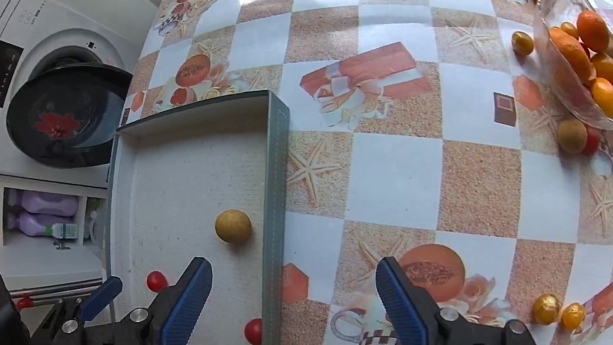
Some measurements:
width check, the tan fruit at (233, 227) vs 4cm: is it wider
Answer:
nope
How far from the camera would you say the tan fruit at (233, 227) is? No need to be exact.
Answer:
Around 0.19m.
